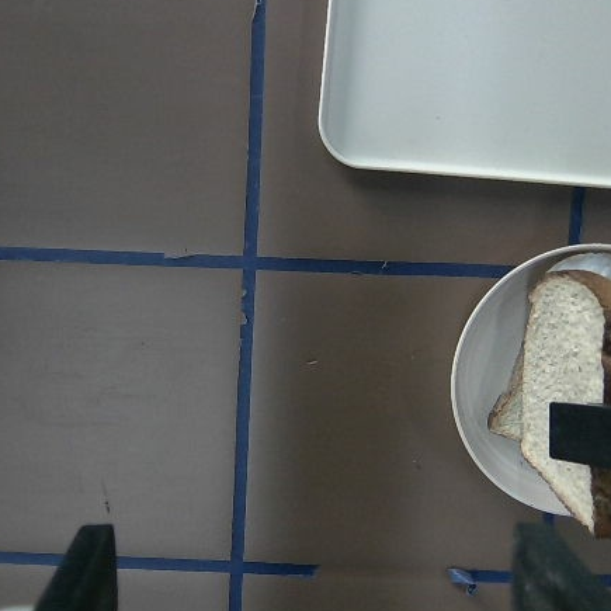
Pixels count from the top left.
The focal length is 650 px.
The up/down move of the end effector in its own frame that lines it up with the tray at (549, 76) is 188 millimetres up.
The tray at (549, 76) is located 433 millimetres from the end effector's fingertips.
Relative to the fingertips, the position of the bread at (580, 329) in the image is higher.
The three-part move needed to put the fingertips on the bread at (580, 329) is 200 millimetres right, 12 millimetres up and 278 millimetres forward.
